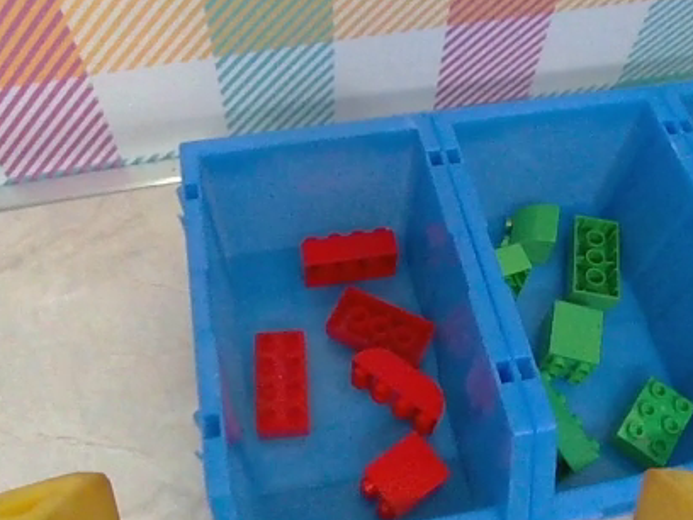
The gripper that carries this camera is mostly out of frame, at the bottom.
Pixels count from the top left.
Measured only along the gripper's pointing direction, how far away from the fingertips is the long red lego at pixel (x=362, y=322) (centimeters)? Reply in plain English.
That'd be 31.4 cm.
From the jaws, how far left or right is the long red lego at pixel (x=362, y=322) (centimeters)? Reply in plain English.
0.4 cm left, approximately.
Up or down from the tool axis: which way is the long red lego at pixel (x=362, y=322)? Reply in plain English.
You'd move down.
